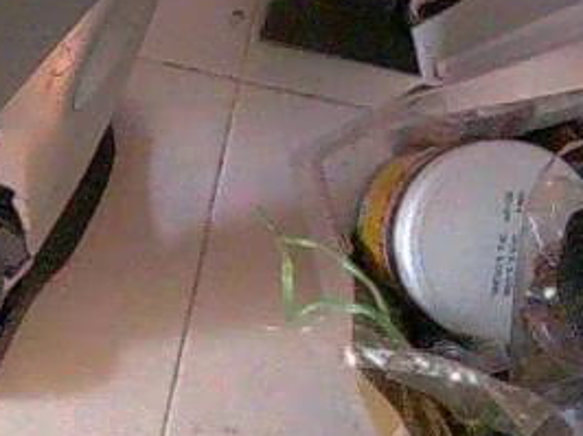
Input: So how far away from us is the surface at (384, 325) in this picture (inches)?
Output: 13.2 inches
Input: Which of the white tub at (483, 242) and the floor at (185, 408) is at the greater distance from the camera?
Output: the floor
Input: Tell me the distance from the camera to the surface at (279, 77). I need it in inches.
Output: 22.7 inches
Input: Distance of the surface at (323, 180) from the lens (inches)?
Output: 16.7 inches
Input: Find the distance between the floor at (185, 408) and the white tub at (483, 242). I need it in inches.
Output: 11.4 inches
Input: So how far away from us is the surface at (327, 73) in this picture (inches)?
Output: 22.6 inches
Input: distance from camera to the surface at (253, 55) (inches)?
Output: 22.5 inches
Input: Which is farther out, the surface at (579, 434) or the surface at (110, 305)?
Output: the surface at (110, 305)
